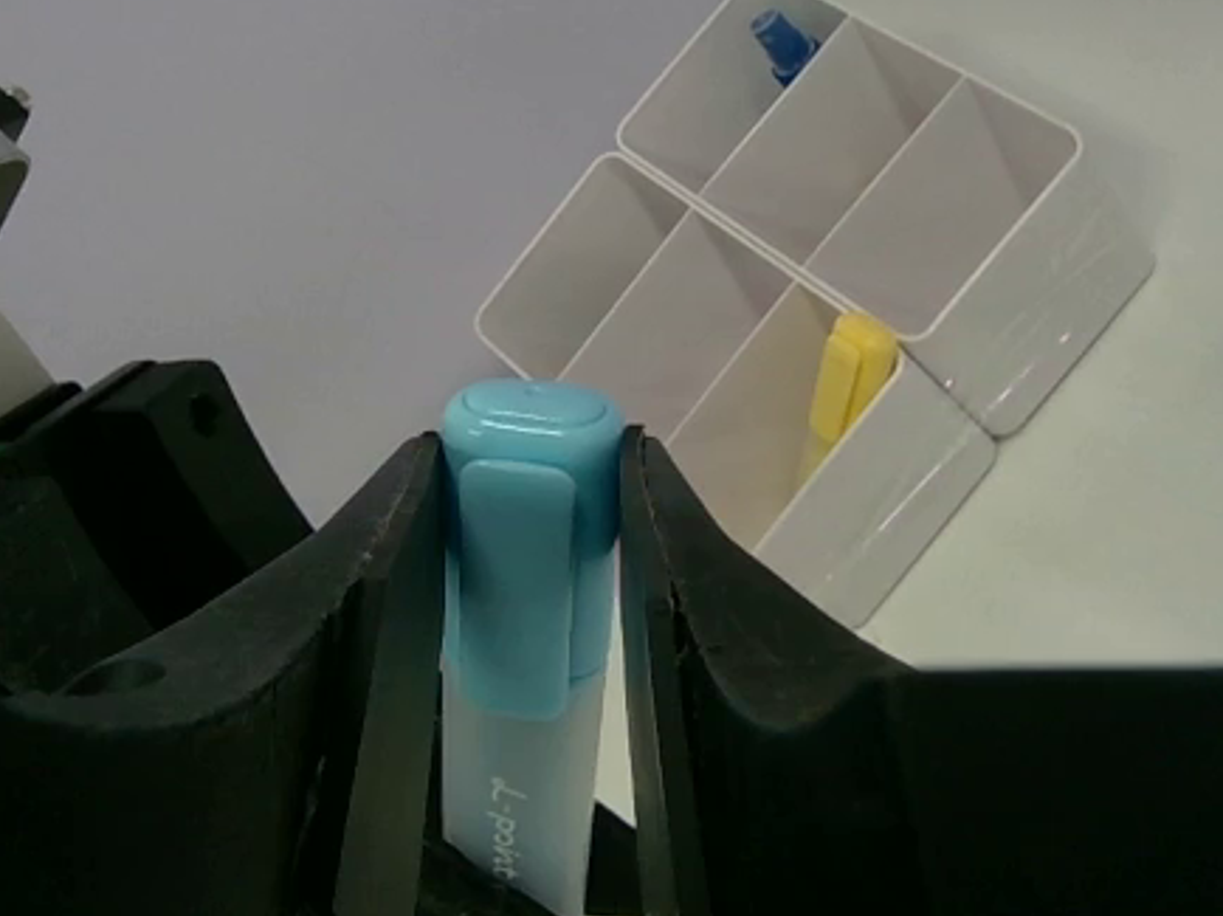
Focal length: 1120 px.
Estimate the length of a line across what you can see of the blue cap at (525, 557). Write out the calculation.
Physical size: about 4.7 cm
Edges: (515, 716), (536, 384)
Apparent size = sqrt((536 - 515)^2 + (716 - 384)^2) = 333 px
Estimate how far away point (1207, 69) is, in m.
0.44
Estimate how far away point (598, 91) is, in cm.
67.1
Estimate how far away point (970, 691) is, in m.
0.03
